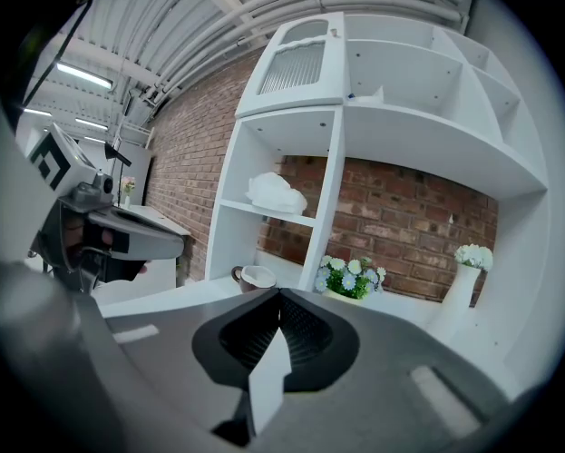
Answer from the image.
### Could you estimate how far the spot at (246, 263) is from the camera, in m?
0.52 m

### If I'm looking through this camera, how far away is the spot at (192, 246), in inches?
35 in

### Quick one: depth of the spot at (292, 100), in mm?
240 mm

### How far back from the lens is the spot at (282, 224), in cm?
60 cm

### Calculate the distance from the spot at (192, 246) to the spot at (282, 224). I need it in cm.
74 cm

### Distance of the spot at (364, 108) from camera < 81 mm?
no

